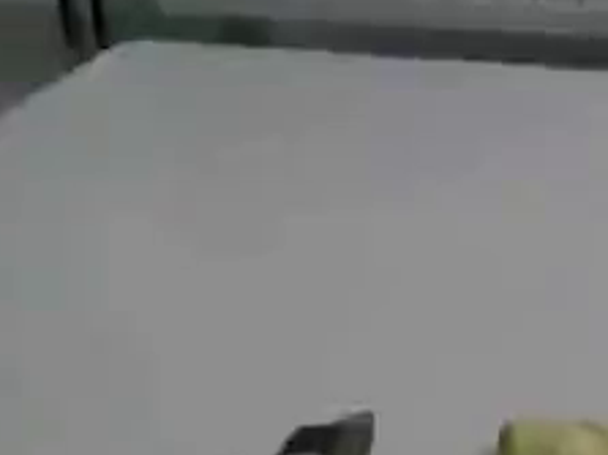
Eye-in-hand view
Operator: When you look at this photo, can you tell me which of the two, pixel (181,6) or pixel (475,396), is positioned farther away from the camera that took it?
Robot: pixel (181,6)
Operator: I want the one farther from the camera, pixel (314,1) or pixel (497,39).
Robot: pixel (497,39)
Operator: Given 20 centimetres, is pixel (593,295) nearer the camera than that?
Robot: no
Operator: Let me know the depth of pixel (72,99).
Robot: roughly 65.5 centimetres
